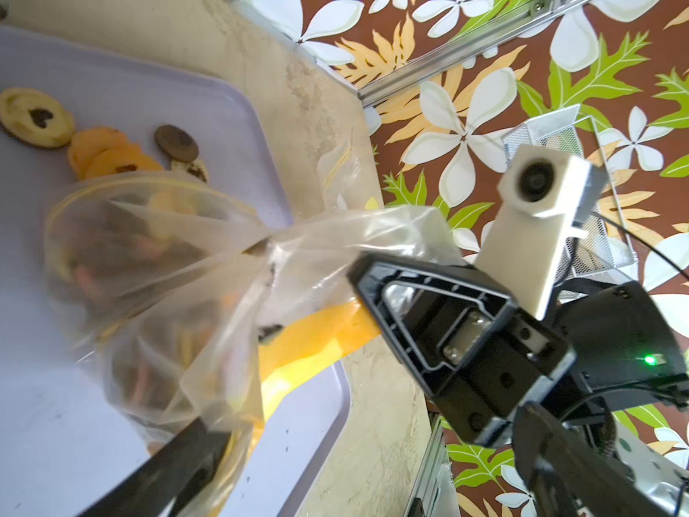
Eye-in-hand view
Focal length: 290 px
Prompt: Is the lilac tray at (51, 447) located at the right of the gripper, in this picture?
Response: no

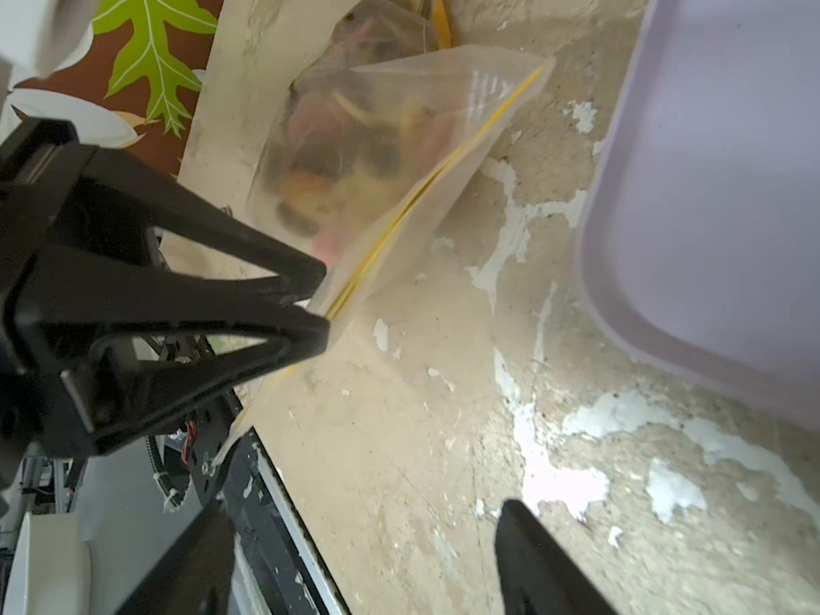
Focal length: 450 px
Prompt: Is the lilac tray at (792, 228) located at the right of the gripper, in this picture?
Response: yes

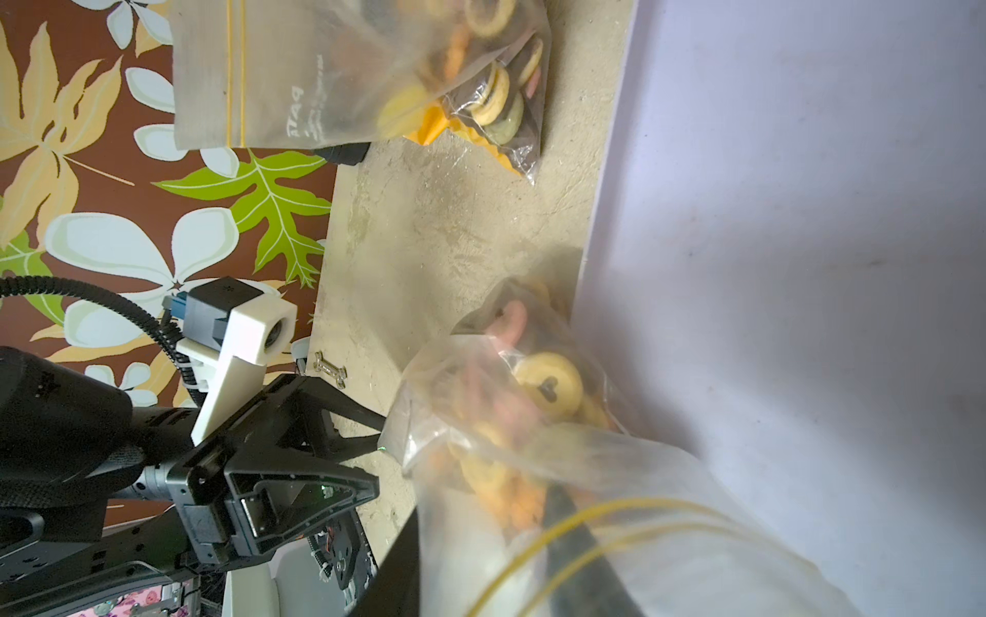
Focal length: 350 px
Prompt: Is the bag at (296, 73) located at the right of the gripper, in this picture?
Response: no

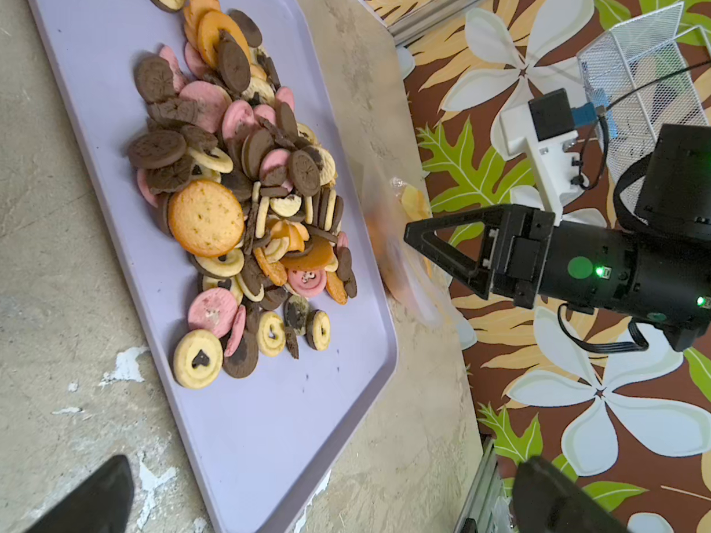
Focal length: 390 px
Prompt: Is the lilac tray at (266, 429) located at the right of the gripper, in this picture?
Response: no

